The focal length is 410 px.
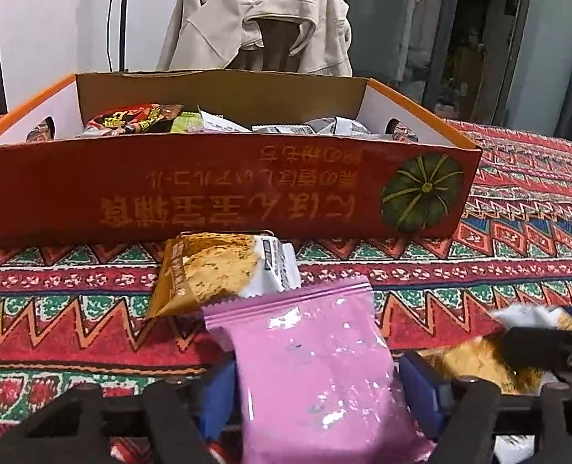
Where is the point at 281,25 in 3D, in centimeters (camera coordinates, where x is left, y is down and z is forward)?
(2.2, -59.1, 108.1)

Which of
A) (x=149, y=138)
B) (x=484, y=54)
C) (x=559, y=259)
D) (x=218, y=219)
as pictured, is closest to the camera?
(x=149, y=138)

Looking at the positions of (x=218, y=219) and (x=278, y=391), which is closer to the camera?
(x=278, y=391)

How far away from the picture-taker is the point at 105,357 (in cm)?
16.4

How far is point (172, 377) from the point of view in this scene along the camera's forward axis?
0.512 ft

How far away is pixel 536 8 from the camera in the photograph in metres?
1.757

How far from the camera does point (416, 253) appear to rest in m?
0.258

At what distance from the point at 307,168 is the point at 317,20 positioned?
100.4 centimetres

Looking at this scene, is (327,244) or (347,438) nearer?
(347,438)

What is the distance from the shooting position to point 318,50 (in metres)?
1.107

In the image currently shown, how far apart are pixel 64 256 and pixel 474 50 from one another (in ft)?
12.422

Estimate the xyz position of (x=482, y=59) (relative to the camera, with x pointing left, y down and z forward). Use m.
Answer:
(-1.666, -1.542, 3.101)

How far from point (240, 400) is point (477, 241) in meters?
0.225

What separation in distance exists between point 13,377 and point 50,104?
0.853 feet

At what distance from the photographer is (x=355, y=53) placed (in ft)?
7.389

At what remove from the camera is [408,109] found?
1.129 ft

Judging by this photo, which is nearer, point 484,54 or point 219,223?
point 219,223

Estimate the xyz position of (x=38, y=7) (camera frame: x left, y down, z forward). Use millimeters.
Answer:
(864, -780, 1079)

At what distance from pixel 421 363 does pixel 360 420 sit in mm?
27

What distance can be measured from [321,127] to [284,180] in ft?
0.633

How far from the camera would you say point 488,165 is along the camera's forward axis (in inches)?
17.04

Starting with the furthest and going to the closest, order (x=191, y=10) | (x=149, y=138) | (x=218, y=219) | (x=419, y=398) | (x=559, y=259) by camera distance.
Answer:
(x=191, y=10) → (x=559, y=259) → (x=218, y=219) → (x=149, y=138) → (x=419, y=398)

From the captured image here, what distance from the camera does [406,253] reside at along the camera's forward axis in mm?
257
